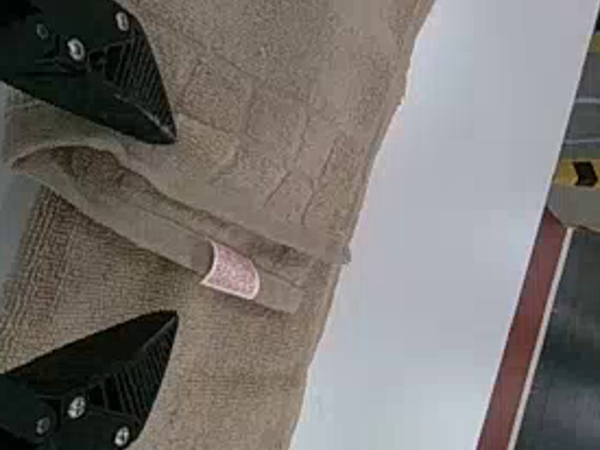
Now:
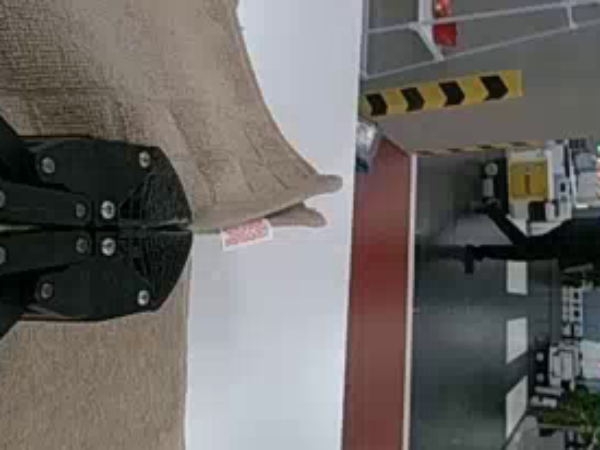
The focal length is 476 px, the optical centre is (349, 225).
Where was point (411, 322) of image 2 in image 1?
[525, 404]
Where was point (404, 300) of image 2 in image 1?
[524, 374]
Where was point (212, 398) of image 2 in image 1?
out of view
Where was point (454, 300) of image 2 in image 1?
[580, 390]
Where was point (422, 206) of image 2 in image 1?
[567, 281]
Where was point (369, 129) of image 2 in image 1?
hidden
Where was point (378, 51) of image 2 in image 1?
hidden
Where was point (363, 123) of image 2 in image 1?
hidden
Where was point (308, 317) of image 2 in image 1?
out of view
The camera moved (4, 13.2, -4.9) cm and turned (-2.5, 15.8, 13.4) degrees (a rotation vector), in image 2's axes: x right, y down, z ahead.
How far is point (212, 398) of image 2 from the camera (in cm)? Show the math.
Match in image 1: out of view, so can't triangulate
Depth ≈ 36.8 cm
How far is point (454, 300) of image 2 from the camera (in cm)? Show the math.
Match in image 1: (580, 390)
Lens distortion: small
With the camera's turn undone = (580, 390) rotated by (2.5, -15.8, -13.4) degrees = (458, 316)
Shift in y = 316 - 300 = 16 px
Pixels from centre = 316 - 225 = 91 px
Depth = (focal length * move down - pixels from centre * move ahead) / shift = (476 * 13.2 - 91 * (-4.9)) / 16 = (6283.2 - (-445.9)) / 16 = 6729.1 / 16 = 420.6 cm
